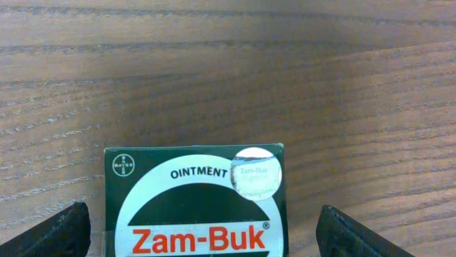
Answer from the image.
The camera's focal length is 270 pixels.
How far are the pincers' tips from the Zam-Buk box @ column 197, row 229?
about 0.9 cm

